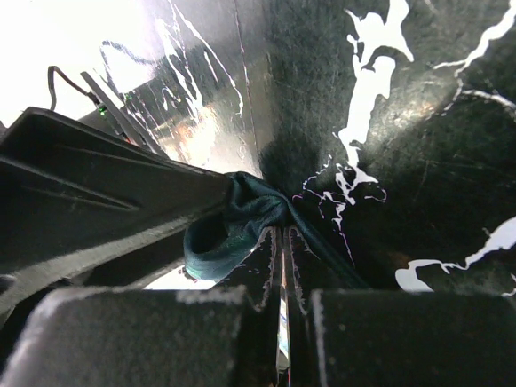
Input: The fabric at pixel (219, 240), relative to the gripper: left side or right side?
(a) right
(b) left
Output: b
